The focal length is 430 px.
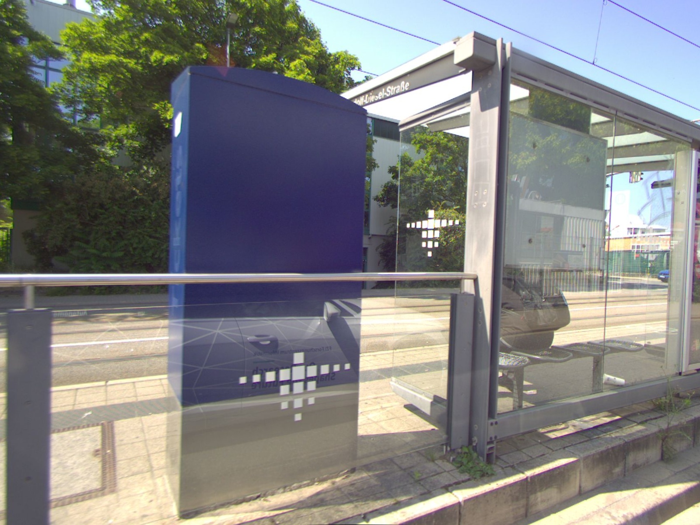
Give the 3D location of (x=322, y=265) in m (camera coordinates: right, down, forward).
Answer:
(-0.14, 0.02, 2.18)

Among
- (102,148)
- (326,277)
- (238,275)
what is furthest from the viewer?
(102,148)

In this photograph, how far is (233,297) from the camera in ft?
6.42

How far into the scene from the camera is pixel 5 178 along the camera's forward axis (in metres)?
12.5

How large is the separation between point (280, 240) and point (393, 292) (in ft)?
48.7

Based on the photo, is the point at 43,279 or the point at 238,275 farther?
the point at 238,275

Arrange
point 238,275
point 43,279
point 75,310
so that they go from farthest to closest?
point 75,310 → point 238,275 → point 43,279

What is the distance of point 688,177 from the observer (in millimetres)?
3652

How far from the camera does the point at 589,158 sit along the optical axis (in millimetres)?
2933

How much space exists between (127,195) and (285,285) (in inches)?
542

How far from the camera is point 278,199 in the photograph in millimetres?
2057

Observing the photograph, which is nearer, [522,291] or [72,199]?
[522,291]

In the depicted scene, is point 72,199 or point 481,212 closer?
point 481,212

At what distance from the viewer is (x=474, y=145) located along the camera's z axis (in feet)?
8.21

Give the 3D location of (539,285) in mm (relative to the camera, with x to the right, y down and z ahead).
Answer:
(1398, 163, 3143)

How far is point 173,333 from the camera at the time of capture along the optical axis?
21.4 ft

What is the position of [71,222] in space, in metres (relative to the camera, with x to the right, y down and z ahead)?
(-8.82, -1.22, 13.90)

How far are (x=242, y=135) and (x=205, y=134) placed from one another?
160 mm

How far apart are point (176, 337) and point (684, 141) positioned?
6446mm

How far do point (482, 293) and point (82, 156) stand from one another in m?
17.1

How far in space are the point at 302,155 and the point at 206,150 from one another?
459 mm

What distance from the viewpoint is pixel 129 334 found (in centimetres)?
655

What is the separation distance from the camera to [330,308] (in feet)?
7.20
